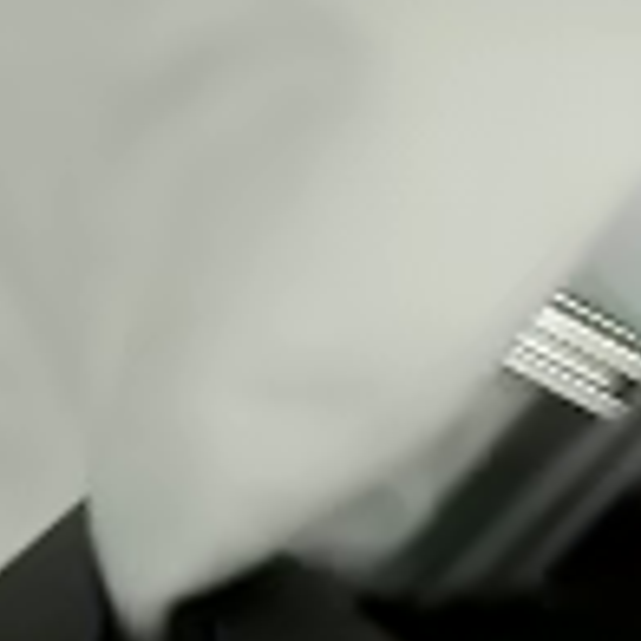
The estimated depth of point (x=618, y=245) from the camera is 16.8 in.
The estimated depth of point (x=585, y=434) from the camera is 17.1 in.
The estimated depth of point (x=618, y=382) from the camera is 17.2 in.
